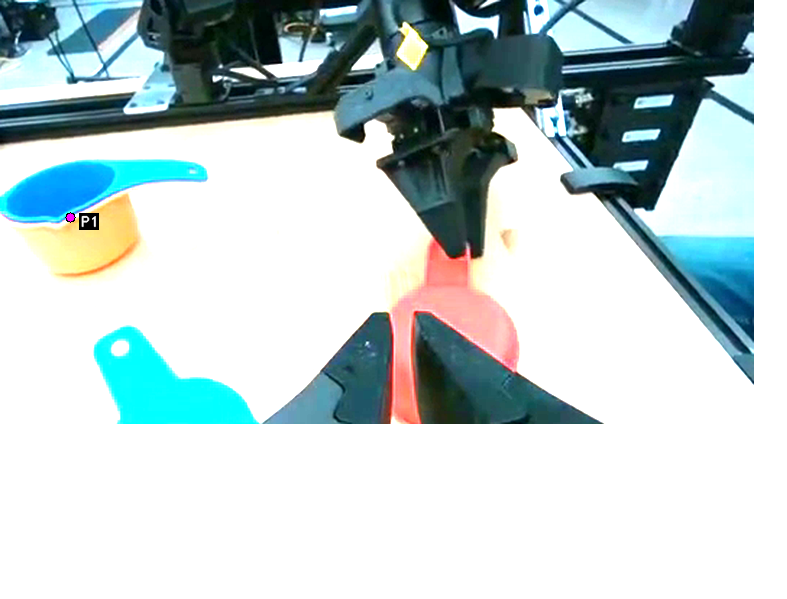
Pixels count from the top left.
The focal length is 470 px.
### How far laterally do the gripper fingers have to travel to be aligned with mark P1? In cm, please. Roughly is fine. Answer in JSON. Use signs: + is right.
{"right_cm": -20}

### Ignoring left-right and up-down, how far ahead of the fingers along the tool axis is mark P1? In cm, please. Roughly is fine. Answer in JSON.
{"answer_cm": 20}

